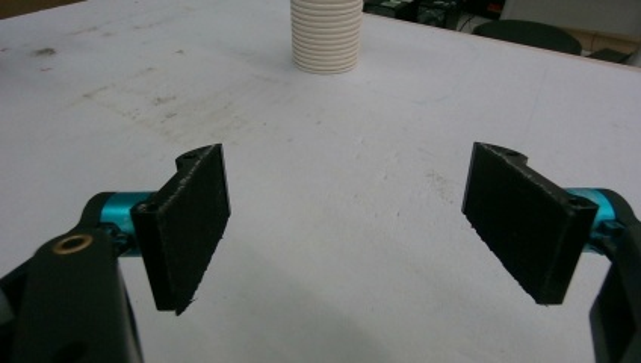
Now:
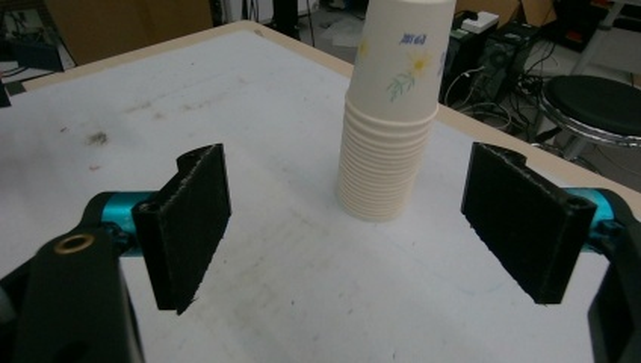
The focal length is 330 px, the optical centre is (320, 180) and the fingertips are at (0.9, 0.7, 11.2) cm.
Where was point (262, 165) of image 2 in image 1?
[219, 54]
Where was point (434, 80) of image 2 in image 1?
out of view
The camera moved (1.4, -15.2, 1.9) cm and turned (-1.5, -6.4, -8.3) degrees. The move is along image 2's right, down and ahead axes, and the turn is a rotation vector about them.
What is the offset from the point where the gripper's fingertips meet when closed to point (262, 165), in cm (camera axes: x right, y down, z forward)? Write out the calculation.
Same point in image 1: (219, 54)
Lens distortion: small
Without the rotation = (219, 54) rotated by (1.5, 6.4, 8.3) degrees = (277, 37)
Disparity in y = 37 − 165 = -128 px
Pixels from centre = 37 − 180 = -143 px
Depth = (focal length × move down − pixels from centre × move ahead) / disparity = (330 × (-15.2) − (-143) × 1.9) / (-128) = (-5016 − (-271.7)) / (-128) = -4744.3 / (-128) = 37.1 cm
Right of the camera = (x − centre x) × depth / focal length = (262 − 320) × 37.1 / 330 = -6.5 cm
Down from the camera = (y − centre y) × depth / focal length = (165 − 180) × 37.1 / 330 = -1.7 cm
Offset = (right, down, depth) − fingertips = (-6.5, -1.7, 37.1) − (0.9, 0.7, 11.2) = (-7.4, -2.4, 25.9) cm
Would the fingertips close on that exact spot? no
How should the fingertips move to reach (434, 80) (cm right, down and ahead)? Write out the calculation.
Same point in image 1: out of view, so can't triangulate
Depth ≈ 22.1 cm
Right of the camera = (x − centre x) × depth / focal length = (434 − 320) × 22.1 / 330 = 7.6 cm
Down from the camera = (y − centre y) × depth / focal length = (80 − 180) × 22.1 / 330 = -6.7 cm
Offset = (right, down, depth) − fingertips = (7.6, -6.7, 22.1) − (0.9, 0.7, 11.2) = (6.7, -7.4, 10.9) cm
Would the fingertips close on that exact spot? no
